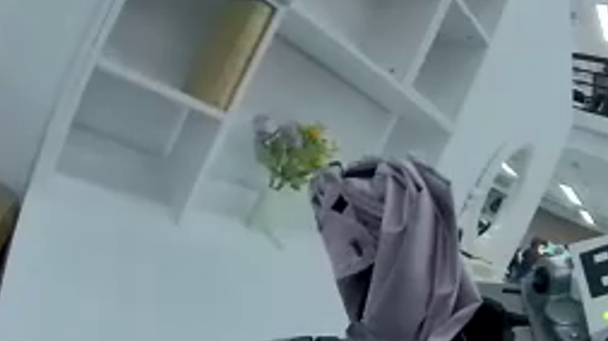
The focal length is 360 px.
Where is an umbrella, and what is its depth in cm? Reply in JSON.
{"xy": [400, 250], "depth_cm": 16.8}
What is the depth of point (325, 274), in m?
0.89
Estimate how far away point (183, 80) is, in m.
0.79
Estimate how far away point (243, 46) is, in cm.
68.9
